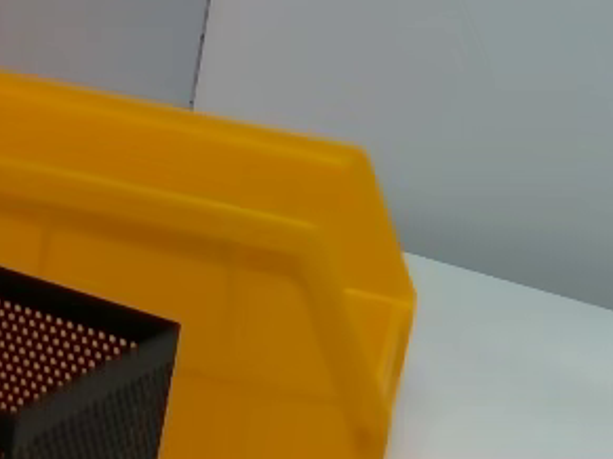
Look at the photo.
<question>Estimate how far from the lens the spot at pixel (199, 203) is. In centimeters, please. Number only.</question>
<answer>41.7</answer>
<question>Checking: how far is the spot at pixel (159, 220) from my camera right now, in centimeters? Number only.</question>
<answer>42.1</answer>
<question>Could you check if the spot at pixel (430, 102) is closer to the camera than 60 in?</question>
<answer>yes</answer>
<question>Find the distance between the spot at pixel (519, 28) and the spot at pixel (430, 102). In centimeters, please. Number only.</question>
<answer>8.0</answer>
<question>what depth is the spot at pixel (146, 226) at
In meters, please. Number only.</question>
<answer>0.423</answer>
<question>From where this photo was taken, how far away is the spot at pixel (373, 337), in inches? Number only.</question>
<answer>21.0</answer>
